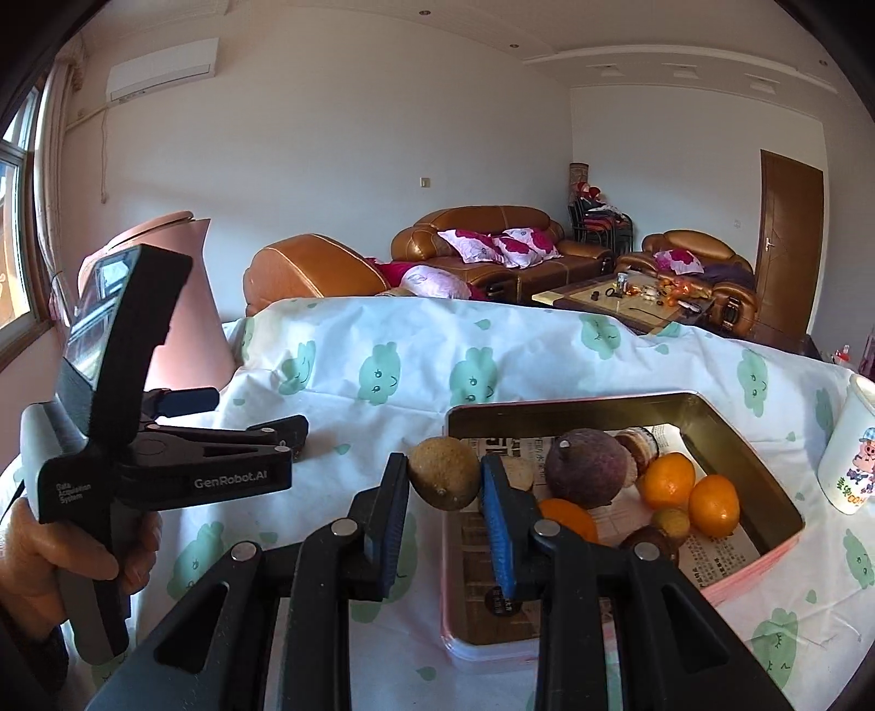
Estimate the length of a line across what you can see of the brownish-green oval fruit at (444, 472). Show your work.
Actual span ≈ 2.7 cm
Opposite edges: (443, 436), (446, 511)
Apparent span = √((446 - 443)² + (511 - 436)²) = 75 px
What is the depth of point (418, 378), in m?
0.310
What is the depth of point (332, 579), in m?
0.058
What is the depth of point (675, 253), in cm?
268.3
